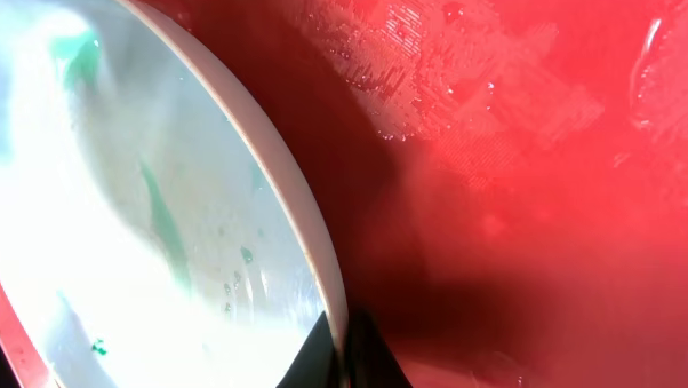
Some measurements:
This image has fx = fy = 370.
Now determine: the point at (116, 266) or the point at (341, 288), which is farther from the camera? the point at (116, 266)
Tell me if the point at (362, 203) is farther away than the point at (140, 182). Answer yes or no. no
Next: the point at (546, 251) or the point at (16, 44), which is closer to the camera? the point at (546, 251)
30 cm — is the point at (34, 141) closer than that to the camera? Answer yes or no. yes
